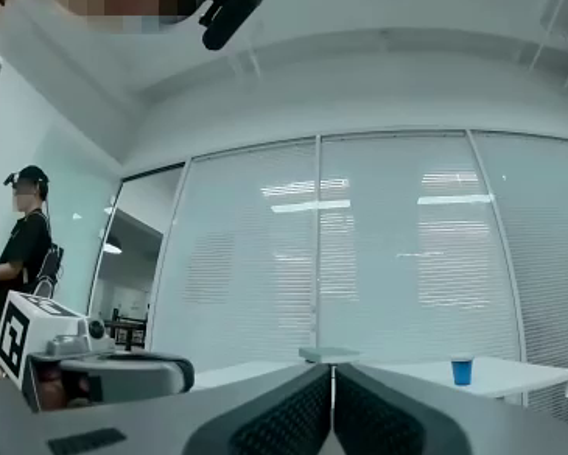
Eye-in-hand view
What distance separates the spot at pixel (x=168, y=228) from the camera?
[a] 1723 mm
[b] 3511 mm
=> [a]
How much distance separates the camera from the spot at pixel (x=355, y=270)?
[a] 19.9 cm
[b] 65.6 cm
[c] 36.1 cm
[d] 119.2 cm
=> [d]
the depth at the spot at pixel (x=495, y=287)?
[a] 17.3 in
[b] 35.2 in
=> [b]
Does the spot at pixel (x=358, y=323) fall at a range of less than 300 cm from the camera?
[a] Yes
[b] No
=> [a]
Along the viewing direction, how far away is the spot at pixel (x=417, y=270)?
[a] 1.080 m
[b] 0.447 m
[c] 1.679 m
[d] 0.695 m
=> [a]
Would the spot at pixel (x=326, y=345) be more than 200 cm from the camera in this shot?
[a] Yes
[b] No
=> [b]
